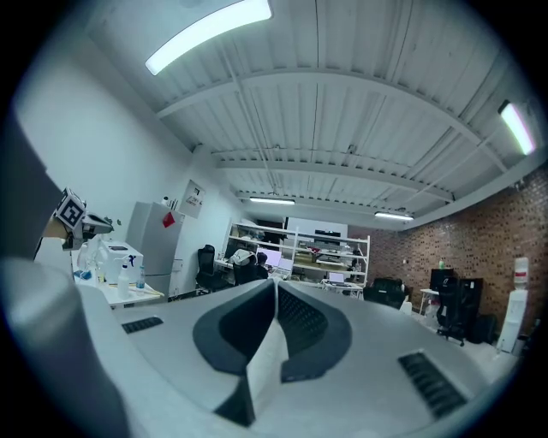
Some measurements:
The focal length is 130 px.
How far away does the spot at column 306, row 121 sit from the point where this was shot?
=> 1.41 meters.
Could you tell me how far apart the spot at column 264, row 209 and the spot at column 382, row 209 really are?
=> 3.67 meters.
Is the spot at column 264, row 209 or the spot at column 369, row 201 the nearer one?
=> The spot at column 369, row 201.
